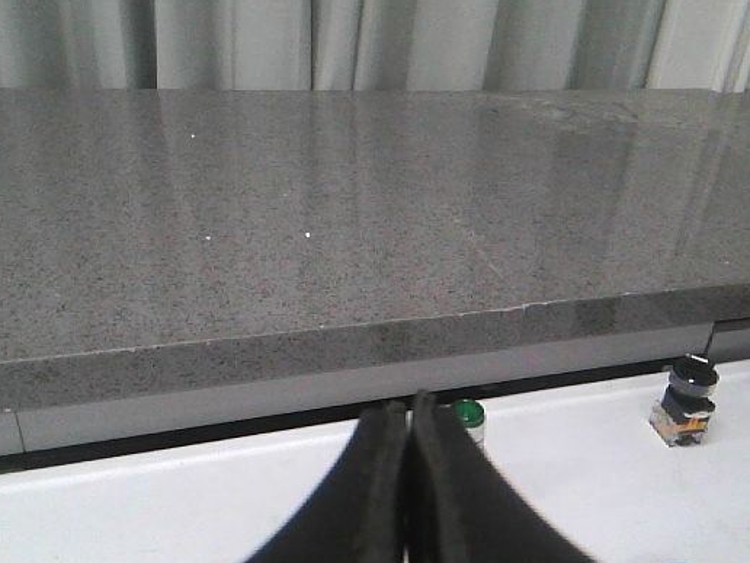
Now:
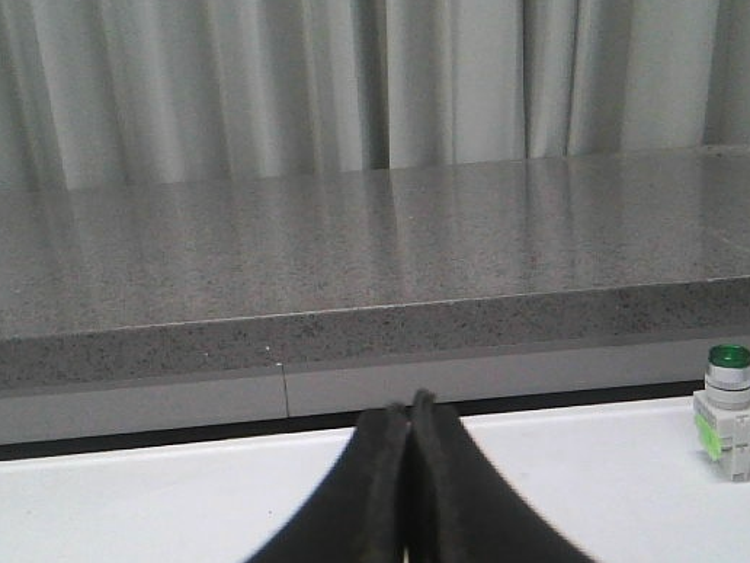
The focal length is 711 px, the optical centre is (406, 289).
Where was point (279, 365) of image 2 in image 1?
[9, 411]
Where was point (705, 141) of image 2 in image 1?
[485, 85]
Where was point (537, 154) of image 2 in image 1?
[322, 86]
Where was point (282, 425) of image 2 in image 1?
[18, 462]
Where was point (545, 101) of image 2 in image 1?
[333, 29]
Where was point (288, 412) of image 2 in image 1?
[25, 447]
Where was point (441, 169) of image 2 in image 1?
[217, 98]
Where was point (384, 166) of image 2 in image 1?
[152, 84]
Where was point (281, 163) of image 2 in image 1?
[23, 71]
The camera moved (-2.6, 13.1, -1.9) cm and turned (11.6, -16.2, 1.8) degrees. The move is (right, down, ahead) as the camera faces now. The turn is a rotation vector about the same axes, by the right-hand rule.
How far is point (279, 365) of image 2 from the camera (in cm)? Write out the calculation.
Same point in image 1: (9, 411)
Lens distortion: small
Corrected for the turn = (9, 411) rotated by (-11.6, 16.2, -1.8) degrees = (234, 554)
Shift in y = 554 - 365 = 189 px
Pixels from centre = 554 - 289 = 265 px
Depth = (focal length · move down - pixels from centre · move ahead) / shift = (711 · 13.1 - 265 · (-1.9)) / 189 = (9314.1 - (-503.5)) / 189 = 9817.6 / 189 = 51.9 cm
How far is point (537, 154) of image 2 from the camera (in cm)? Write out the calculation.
Same point in image 1: (322, 86)
Lens distortion: small
Corrected for the turn = (322, 86) rotated by (-11.6, 16.2, -1.8) degrees = (521, 235)
Shift in y = 235 - 154 = 81 px
Pixels from centre = 235 - 289 = -54 px
Depth = (focal length · move down - pixels from centre · move ahead) / shift = (711 · 13.1 - (-54) · (-1.9)) / 81 = (9314.1 - 102.6) / 81 = 9211.5 / 81 = 113.7 cm
